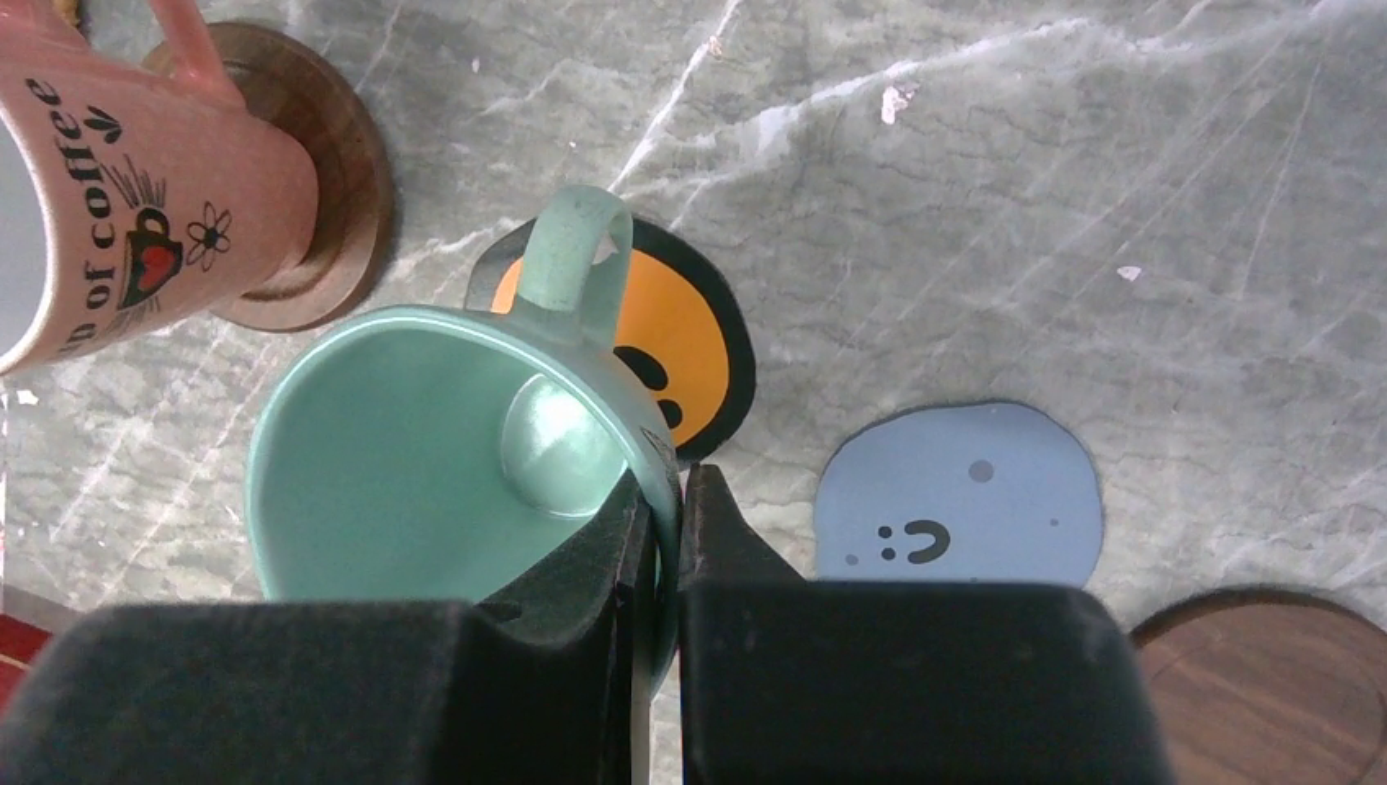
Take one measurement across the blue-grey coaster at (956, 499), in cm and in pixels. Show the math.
Real size ≈ 7.9 cm
Edges: (820, 488), (1098, 496)
Apparent size = √((1098 - 820)² + (496 - 488)²) = 278 px
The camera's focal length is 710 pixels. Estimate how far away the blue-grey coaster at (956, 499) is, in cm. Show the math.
Distance = focal length · real size / apparent size = 710 · 7.9 / 278 = 20.2 cm
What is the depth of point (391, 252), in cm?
21.8
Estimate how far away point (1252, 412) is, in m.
0.192
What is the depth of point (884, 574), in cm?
22.2
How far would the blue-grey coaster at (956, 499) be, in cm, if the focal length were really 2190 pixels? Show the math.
Distance = focal length · real size / apparent size = 2190 · 7.9 / 278 = 62.2 cm
